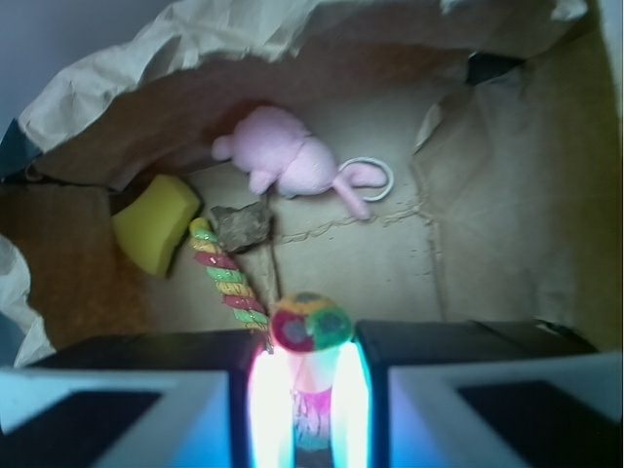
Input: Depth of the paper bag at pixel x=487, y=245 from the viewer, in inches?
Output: 8 in.
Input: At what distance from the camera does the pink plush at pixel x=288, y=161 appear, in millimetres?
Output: 183 mm.
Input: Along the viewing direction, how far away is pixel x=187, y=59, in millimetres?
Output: 106 mm.
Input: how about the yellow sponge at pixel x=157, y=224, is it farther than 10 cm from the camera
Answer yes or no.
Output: Yes.
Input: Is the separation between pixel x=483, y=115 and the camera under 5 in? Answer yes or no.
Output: No.
